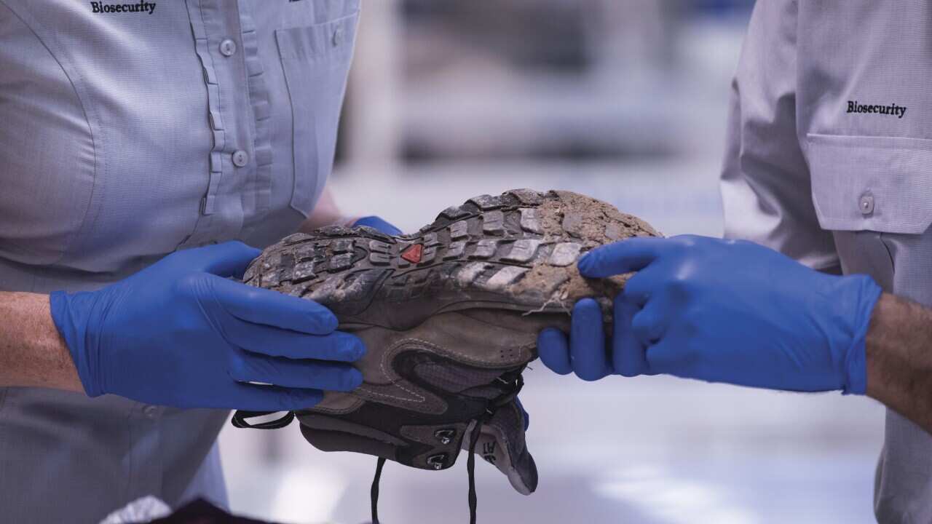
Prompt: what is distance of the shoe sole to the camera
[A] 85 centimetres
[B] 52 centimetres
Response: A

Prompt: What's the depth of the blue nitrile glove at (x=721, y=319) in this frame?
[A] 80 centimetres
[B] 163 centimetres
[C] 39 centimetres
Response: A

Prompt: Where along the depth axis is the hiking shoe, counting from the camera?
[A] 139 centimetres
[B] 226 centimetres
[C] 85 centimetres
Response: C

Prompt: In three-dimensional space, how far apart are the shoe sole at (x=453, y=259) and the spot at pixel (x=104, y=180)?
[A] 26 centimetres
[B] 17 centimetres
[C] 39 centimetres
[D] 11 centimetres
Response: A

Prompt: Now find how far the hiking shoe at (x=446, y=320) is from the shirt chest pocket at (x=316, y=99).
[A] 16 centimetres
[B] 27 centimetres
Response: B

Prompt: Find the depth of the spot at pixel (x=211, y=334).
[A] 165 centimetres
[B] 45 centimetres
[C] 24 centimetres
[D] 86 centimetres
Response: D

